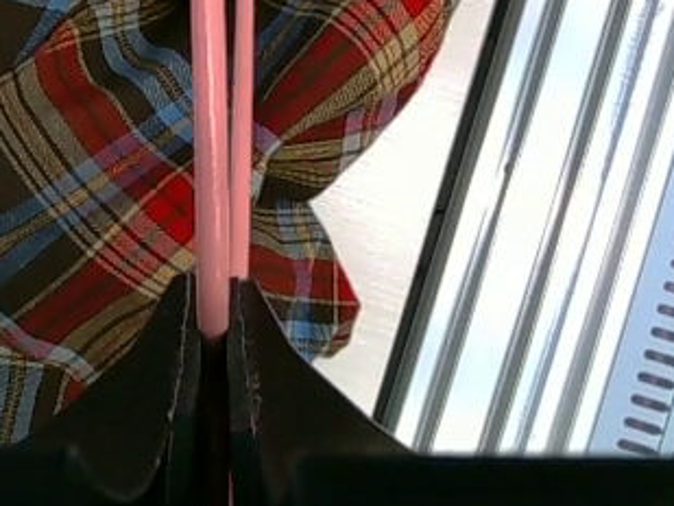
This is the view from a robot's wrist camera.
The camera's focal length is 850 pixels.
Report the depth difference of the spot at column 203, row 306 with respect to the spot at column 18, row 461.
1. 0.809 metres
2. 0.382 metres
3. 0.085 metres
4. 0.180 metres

3

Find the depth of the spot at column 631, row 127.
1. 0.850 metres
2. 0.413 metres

2

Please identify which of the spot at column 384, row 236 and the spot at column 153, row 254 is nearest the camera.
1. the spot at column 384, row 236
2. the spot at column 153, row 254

2

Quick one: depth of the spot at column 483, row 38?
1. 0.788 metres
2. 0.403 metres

2

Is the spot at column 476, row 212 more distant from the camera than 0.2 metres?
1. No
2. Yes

2

